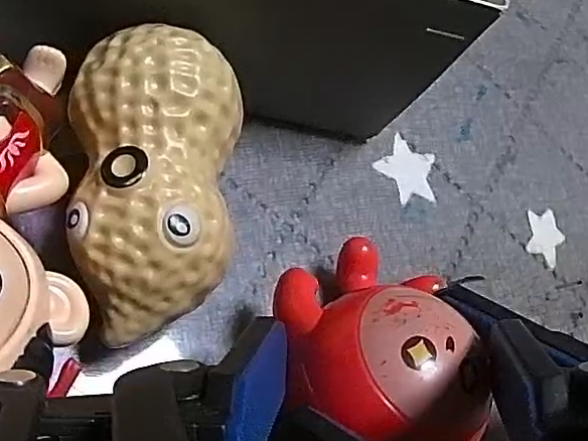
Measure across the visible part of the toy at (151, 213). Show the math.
Actual size ≈ 6.8 cm
Endpoints: (148, 334), (158, 25)
Size in the image = √((158 - 148)² + (334 - 25)²) = 309 px
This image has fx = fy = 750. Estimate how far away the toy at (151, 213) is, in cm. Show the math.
Distance from the camera = focal length · actual size / size in the image = 750 · 6.8 / 309 = 16.5 cm
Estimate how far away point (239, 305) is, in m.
0.189
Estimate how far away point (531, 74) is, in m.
0.309
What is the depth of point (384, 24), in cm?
18.6
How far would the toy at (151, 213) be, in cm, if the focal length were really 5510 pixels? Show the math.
Distance from the camera = focal length · actual size / size in the image = 5510 · 6.8 / 309 = 121.3 cm
